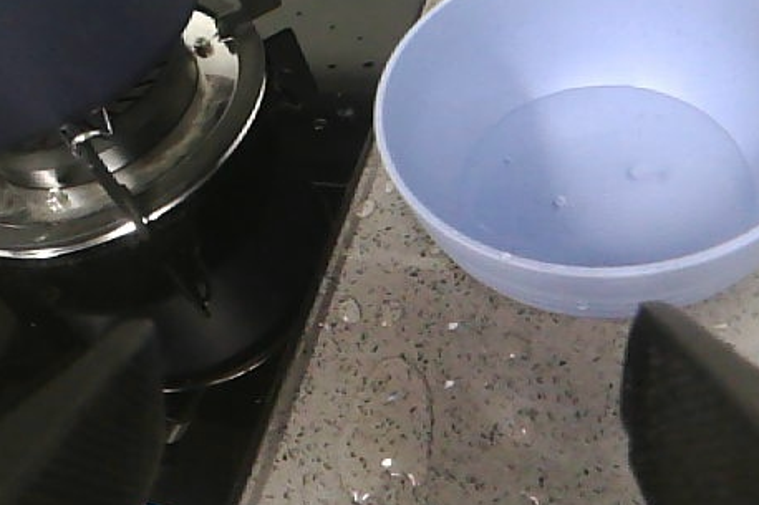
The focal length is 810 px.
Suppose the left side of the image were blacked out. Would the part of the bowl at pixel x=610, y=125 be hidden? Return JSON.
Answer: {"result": "no"}
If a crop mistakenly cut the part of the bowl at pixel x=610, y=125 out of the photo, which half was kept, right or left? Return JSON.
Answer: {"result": "left"}
